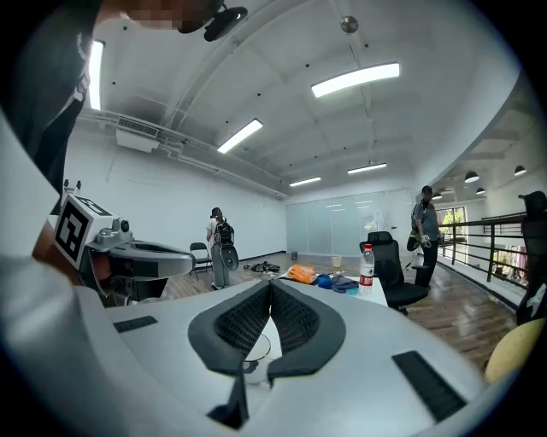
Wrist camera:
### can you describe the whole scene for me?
it's a fisheye view of a big room with white walls, a wood-look floor and long ceiling lights, with a gripper's dark jaws in front. past the jaws there's a white table with a bottle and some colourful items on it, and a black office chair beside it. a couple of people are standing further back, and someone is close to the camera on the left.

### Which one is closer to the lens, the spot at pixel (339, 107) or the bottle at (367, 262), in this image? Answer in JSON.
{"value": "bottle at (367, 262)"}

### Which is at less depth: the spot at pixel (259, 225) or the spot at pixel (165, 202)? Answer in JSON.
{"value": "spot at pixel (165, 202)"}

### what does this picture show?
a gripper's view of a bright, mostly empty room with a cluttered white table, some black chairs and a few people standing around.

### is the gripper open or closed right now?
the gripper's jaws are partly open, with a gap between them that narrows toward the far end.

### Checking: how far is the spot at pixel (373, 159) from the bottle at (367, 262) in feet? Answer in JSON.
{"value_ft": 17.6}

